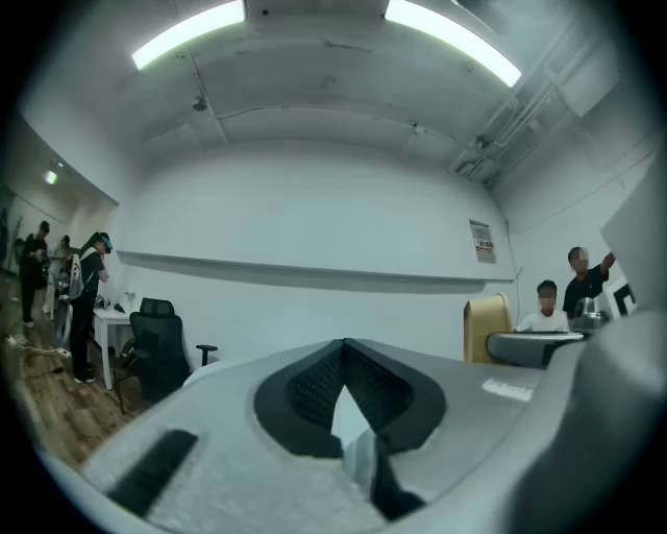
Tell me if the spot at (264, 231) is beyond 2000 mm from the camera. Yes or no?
no

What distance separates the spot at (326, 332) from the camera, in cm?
136.4 cm

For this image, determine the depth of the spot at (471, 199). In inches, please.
72.6 in

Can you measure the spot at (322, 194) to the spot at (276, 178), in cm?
53.6 cm

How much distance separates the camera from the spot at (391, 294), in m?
1.534 m

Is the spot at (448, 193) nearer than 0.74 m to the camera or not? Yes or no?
no

